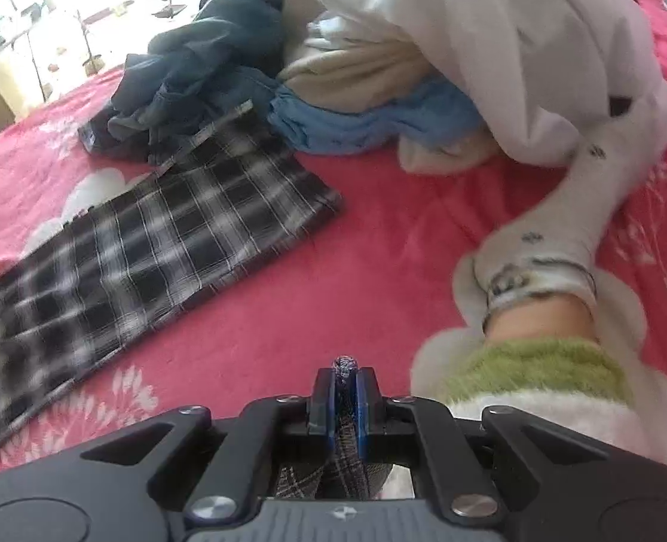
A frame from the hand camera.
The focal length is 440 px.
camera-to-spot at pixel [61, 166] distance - 58.1 cm
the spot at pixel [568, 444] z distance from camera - 7.1 cm
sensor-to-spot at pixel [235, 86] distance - 47.3 cm
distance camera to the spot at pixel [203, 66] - 47.4 cm
